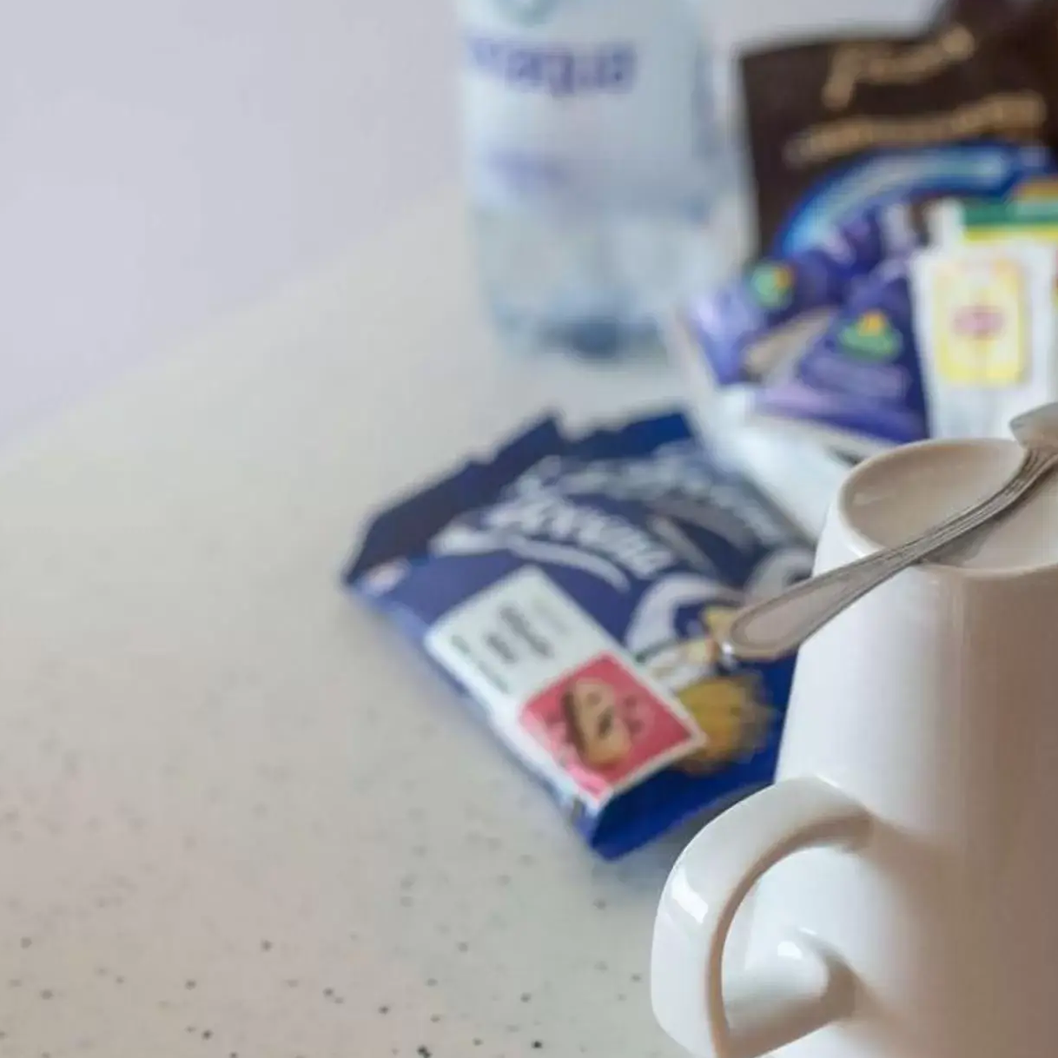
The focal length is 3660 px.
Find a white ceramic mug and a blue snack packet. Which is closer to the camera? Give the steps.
White ceramic mug: pixel (951, 825), depth ≈ 61.0 cm
Blue snack packet: pixel (597, 611), depth ≈ 75.5 cm
Comparison: 61.0 < 75.5
Closer: white ceramic mug
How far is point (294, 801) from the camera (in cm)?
72.6
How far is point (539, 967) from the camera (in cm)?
67.9
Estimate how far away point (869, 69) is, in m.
0.906
